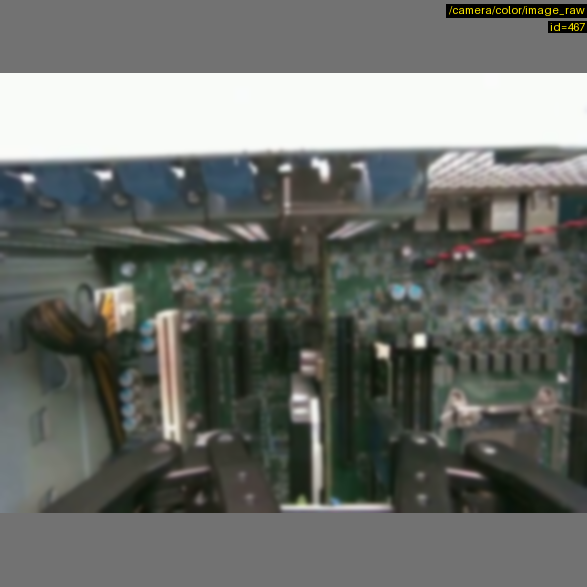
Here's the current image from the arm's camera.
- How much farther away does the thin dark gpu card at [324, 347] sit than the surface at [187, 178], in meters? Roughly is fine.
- The thin dark gpu card at [324, 347] is farther by 0.05 m.
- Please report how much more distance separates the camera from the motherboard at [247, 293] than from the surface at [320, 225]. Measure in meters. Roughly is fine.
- It's 0.08 m farther away.
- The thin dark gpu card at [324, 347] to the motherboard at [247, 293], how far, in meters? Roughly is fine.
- ~0.08 m
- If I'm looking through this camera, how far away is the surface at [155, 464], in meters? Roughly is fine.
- I'd estimate 0.09 m.
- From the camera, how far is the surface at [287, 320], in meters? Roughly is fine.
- Somewhere near 0.21 m.
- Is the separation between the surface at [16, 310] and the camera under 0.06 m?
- no
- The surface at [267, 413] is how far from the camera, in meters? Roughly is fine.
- Approximately 0.22 m.
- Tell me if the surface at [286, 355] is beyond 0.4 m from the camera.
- no
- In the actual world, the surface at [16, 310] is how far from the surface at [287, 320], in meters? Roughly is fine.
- Looks like 0.13 m.
